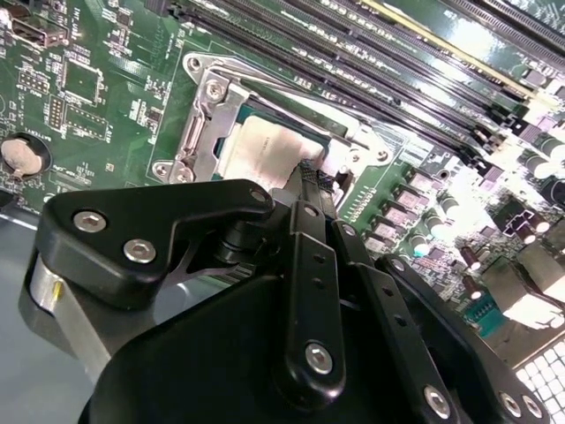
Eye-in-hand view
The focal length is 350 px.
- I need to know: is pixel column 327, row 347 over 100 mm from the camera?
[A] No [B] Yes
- A
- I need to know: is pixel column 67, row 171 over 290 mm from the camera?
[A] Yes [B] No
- B
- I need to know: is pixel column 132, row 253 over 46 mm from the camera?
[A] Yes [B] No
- A
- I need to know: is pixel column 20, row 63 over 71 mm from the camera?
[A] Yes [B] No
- A
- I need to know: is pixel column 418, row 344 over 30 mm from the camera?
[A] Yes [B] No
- A
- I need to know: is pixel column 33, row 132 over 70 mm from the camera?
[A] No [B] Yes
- B
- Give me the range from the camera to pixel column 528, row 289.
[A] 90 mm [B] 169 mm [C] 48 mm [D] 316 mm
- B
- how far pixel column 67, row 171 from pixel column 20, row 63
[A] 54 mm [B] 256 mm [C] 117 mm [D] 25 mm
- A
